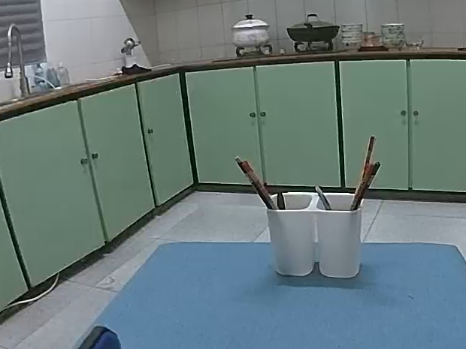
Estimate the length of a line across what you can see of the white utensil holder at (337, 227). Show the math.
True span: about 14.1 cm
Edge pixels: (336, 277), (339, 193)
Span in the image = sqrt((339 - 336)^2 + (277 - 193)^2) = 84 px
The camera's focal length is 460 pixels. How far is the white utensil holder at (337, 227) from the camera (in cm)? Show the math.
Depth = focal length * true span / span in the image = 460 * 14.1 / 84 = 77.2 cm
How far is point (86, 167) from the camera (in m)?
1.936
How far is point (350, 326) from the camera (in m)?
0.629
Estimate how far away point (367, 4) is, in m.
2.673
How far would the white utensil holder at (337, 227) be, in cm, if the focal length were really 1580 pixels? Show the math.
Depth = focal length * true span / span in the image = 1580 * 14.1 / 84 = 265.2 cm
